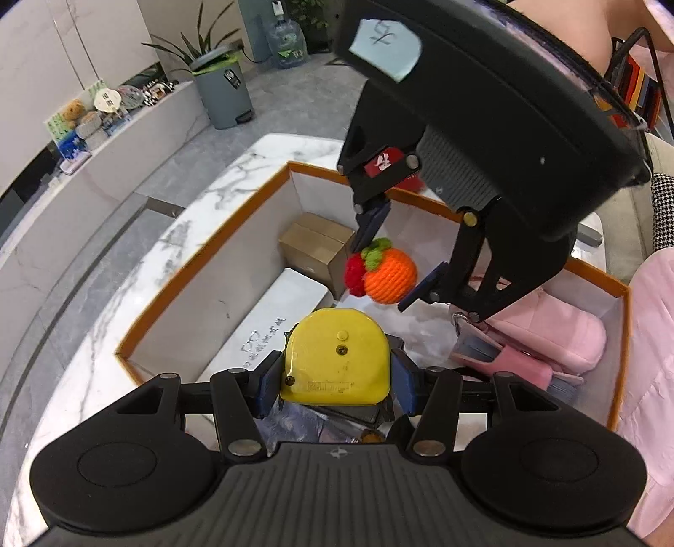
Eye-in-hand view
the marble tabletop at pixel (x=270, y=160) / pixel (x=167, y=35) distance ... 151.7 centimeters
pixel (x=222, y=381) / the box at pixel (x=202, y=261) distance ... 15.1 centimeters
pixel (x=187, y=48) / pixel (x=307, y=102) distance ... 77.1 centimeters
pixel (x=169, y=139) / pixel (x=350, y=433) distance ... 163.2 centimeters
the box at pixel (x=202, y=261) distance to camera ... 22.1 centimeters
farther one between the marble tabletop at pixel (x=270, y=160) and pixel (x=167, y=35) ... pixel (x=167, y=35)
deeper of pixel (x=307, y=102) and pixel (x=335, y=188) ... pixel (x=307, y=102)
